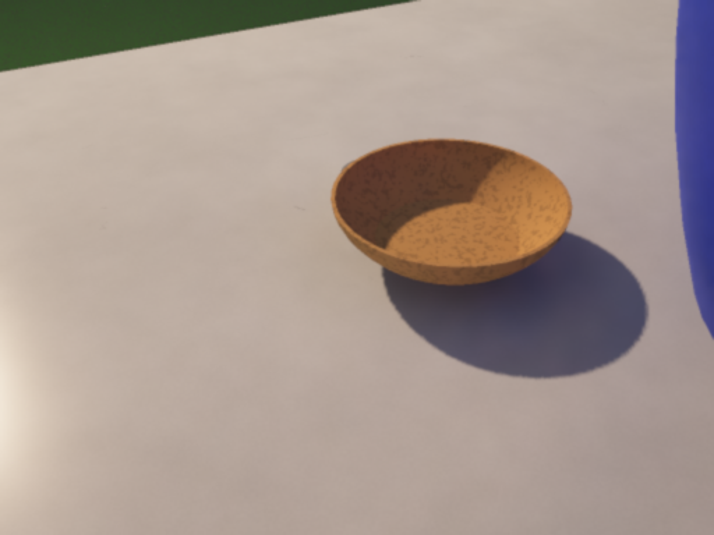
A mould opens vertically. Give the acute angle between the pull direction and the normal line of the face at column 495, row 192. 42 deg
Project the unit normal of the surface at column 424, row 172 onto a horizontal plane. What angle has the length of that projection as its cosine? 42 deg
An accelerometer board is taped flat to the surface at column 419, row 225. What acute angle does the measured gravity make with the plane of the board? 90 deg
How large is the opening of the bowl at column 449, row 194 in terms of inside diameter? 3.0 inches
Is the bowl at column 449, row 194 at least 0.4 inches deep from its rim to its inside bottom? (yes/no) yes
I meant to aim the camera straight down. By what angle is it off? 53 deg
